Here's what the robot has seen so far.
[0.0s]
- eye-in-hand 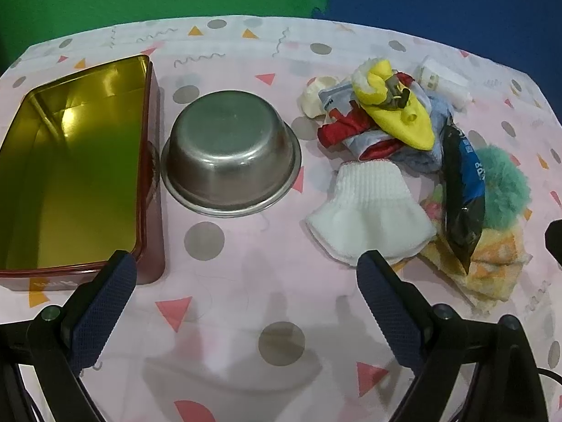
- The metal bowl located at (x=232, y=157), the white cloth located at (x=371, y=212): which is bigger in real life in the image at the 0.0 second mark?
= metal bowl
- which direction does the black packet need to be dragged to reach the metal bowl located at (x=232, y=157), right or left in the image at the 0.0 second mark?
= left
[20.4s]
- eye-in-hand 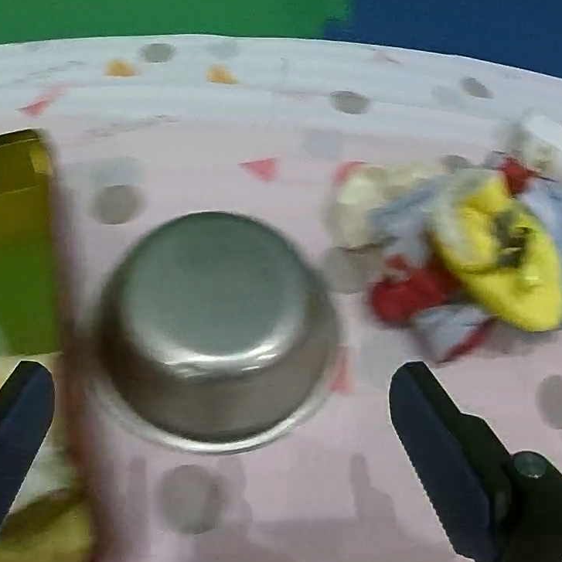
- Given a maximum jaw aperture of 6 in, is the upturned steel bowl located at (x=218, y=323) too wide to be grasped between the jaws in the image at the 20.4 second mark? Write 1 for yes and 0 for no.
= 0
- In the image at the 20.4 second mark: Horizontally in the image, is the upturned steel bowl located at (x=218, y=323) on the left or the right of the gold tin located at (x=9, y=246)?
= right
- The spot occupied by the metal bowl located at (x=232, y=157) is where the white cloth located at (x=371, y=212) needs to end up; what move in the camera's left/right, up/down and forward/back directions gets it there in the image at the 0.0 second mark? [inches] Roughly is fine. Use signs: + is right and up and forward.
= (-4, 2, 1)
